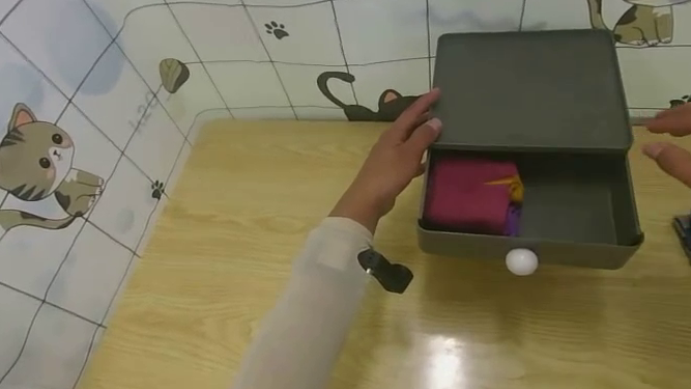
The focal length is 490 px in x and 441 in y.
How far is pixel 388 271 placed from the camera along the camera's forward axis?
0.494 m

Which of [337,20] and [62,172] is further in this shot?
[337,20]

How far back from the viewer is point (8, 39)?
0.495 meters

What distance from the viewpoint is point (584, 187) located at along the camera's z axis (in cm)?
53.6

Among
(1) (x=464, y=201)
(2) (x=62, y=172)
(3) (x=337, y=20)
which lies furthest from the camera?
(3) (x=337, y=20)

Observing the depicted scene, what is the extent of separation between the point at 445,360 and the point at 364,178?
0.877 feet

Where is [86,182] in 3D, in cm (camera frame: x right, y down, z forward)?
(-32.8, -1.8, 61.5)

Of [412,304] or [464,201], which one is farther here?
[412,304]

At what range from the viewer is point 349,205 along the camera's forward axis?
19.60 inches

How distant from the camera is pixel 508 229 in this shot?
19.78 inches

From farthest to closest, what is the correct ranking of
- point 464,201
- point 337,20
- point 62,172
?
point 337,20, point 62,172, point 464,201

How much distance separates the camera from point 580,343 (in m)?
0.578

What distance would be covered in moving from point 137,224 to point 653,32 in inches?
29.80

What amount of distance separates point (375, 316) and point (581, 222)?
279 mm

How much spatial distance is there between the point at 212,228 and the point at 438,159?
395 mm

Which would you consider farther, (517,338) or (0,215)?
(517,338)

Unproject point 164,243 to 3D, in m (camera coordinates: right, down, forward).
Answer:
(-0.278, 0.083, 0.750)

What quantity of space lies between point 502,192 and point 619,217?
0.123 m

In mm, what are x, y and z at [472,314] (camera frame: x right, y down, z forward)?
(157, 164, 616)

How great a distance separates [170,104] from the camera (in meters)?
0.769

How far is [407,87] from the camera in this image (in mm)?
756

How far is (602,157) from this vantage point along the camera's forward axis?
55.3 cm

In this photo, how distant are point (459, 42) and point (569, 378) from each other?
0.449 metres
